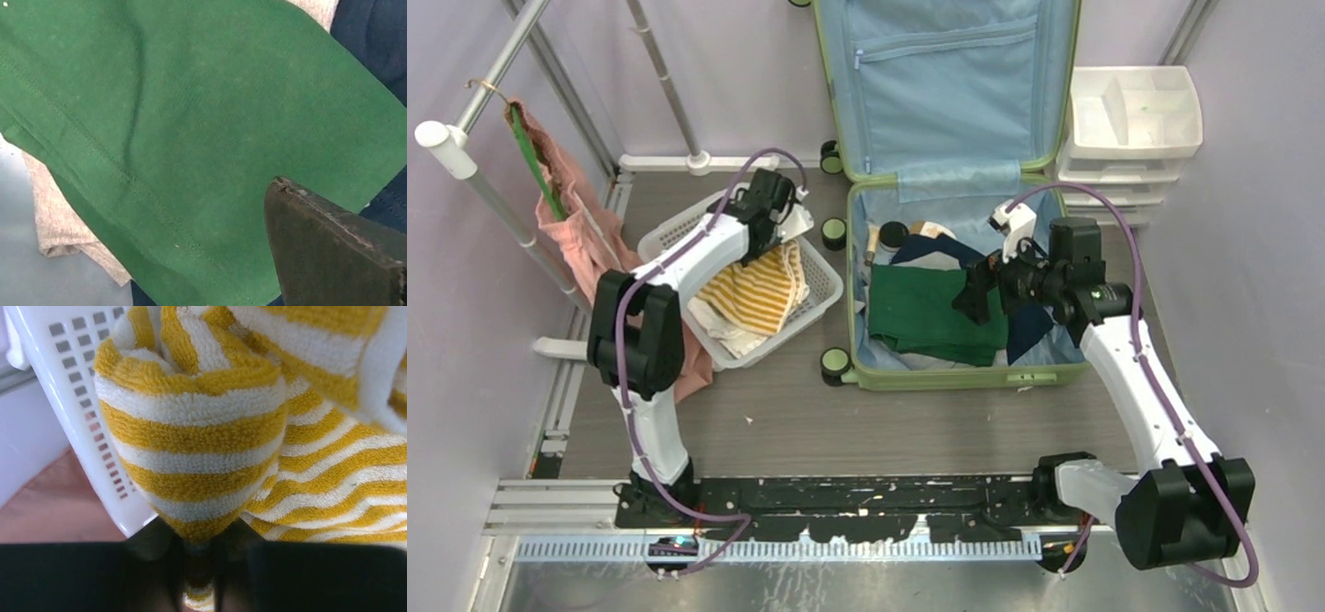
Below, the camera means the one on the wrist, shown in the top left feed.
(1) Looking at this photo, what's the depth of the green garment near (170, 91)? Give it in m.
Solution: 0.252
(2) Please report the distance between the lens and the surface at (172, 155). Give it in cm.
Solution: 25.2
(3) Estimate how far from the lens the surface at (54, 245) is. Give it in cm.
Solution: 29.5
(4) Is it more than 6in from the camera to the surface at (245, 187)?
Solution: Yes
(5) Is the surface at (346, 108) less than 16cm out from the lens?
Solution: No
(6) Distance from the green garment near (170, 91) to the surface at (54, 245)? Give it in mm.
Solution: 129
